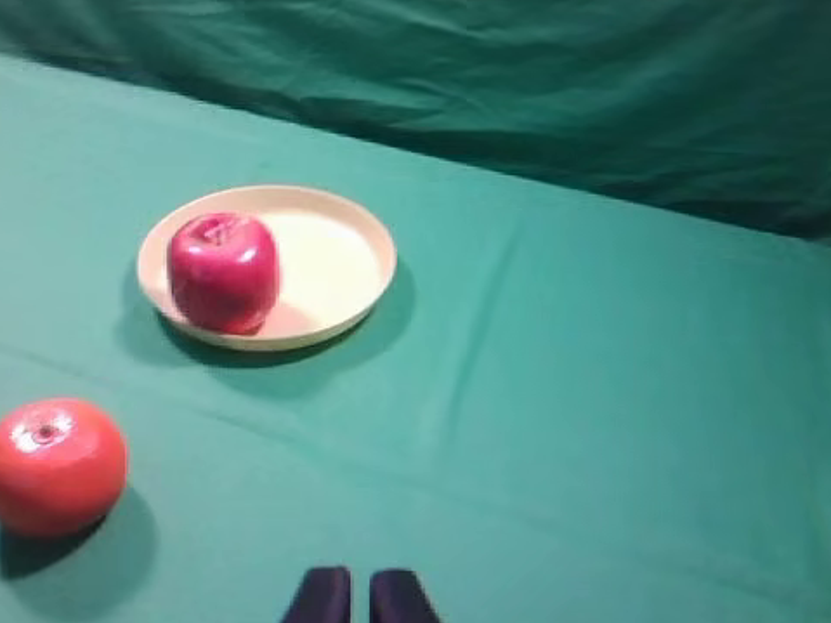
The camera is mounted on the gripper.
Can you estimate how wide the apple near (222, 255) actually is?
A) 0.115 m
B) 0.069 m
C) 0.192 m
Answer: B
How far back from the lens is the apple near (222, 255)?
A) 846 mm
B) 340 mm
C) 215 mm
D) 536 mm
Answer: D
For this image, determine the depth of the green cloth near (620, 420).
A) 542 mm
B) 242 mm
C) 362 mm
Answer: A
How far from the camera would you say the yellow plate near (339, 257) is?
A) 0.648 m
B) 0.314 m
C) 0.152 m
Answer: A
